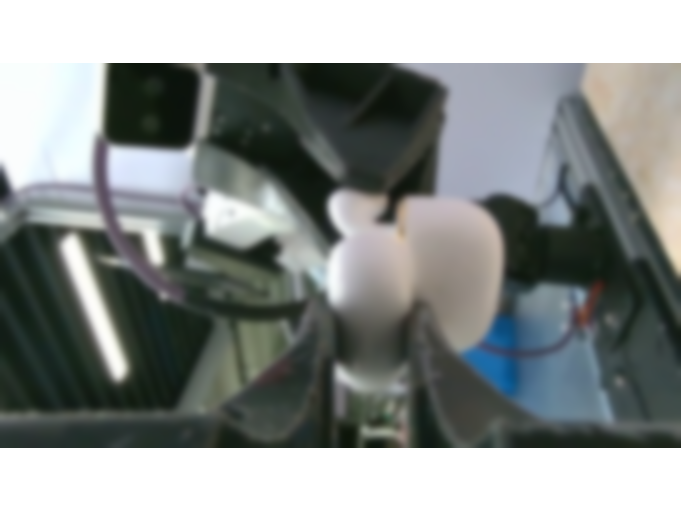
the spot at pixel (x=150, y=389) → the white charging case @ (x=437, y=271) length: 438.8 centimeters
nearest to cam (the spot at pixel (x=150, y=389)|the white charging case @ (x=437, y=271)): The white charging case @ (x=437, y=271)
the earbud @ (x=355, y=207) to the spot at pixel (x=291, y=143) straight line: 9.8 centimeters
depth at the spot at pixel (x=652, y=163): 42.3 centimeters
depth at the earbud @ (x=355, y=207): 14.5 centimeters
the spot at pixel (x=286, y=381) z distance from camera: 9.0 centimeters
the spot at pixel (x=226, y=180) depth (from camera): 23.0 centimeters
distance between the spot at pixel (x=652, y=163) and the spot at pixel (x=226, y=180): 37.7 centimeters
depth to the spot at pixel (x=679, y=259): 37.1 centimeters
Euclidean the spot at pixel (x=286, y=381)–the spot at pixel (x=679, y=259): 38.8 centimeters
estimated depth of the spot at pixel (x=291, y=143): 23.2 centimeters
